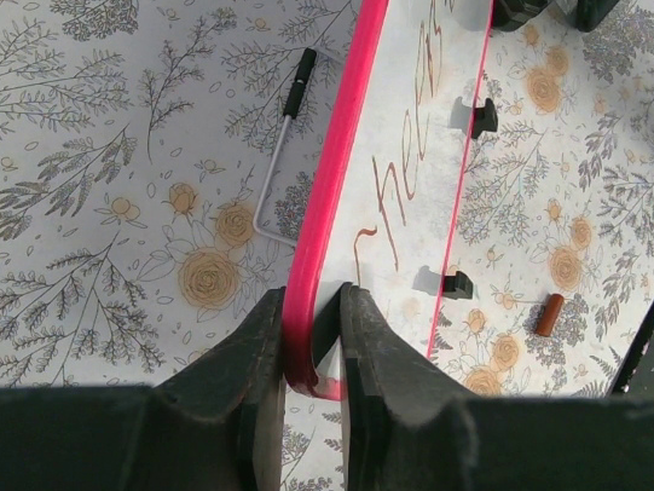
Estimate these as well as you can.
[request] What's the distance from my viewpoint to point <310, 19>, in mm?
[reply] 398 millimeters
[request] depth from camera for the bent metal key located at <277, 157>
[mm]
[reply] 372 millimeters
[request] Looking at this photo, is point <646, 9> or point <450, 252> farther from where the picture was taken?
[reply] point <646, 9>
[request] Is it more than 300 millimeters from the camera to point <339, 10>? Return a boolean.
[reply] true
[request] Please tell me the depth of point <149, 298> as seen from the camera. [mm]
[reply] 325 millimeters
